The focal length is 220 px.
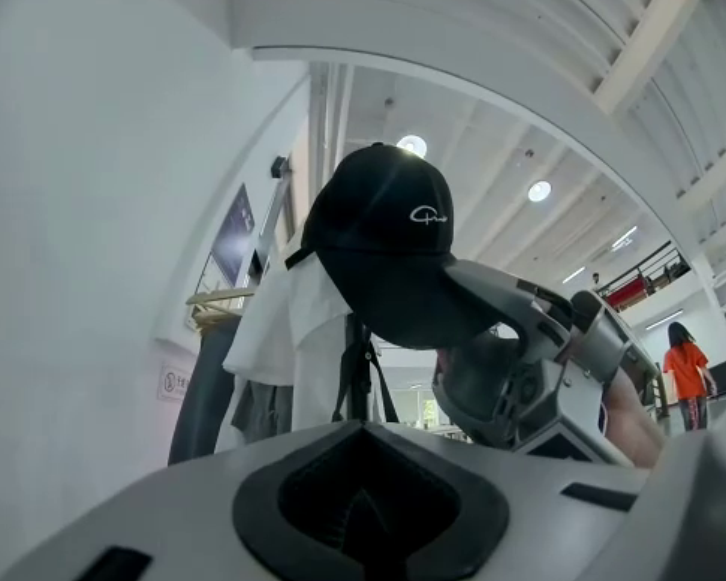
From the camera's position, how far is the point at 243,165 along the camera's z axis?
988 mm

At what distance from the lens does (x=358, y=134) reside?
350.2 cm

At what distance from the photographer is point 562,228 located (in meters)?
5.246

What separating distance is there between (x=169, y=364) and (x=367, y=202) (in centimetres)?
81.0

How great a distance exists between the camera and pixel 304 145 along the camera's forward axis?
302.4cm

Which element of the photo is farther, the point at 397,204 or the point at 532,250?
the point at 532,250

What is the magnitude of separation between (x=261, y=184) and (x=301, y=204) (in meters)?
2.843

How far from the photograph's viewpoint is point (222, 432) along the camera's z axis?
0.970 ft

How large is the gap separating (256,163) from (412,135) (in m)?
3.134

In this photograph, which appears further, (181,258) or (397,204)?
(181,258)

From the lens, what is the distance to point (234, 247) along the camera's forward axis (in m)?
1.005

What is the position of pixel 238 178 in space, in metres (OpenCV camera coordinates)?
(-0.590, -0.549, 0.963)

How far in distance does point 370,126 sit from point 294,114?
6.795 feet

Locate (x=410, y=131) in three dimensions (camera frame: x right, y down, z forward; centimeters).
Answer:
(85.2, -287.0, 362.3)

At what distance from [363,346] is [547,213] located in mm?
7367

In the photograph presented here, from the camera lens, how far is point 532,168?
406.9 cm

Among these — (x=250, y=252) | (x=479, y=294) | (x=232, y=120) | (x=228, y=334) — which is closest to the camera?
(x=479, y=294)

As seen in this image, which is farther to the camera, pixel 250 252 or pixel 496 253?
pixel 496 253

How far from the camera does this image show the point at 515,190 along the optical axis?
15.621 ft

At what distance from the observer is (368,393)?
21.0 cm

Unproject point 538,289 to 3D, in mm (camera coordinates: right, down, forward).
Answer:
(135, -3, 150)

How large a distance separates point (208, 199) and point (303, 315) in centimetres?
85.4

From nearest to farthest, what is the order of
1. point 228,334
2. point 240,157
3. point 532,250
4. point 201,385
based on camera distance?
point 201,385 → point 228,334 → point 240,157 → point 532,250
